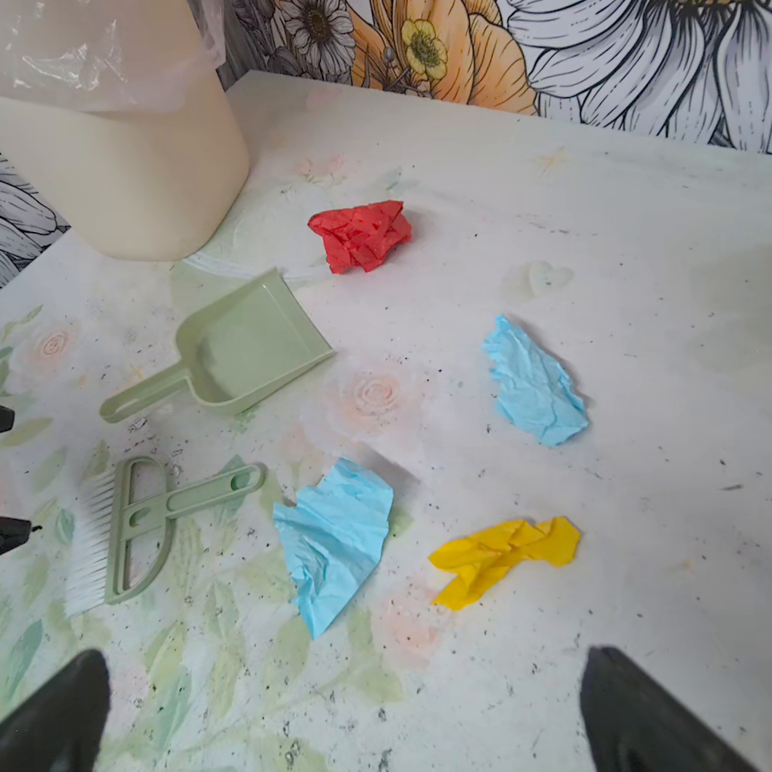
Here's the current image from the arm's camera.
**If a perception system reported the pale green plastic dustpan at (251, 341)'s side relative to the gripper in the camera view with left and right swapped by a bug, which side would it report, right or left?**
Right

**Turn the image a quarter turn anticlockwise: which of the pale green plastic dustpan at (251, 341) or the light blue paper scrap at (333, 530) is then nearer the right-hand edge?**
The light blue paper scrap

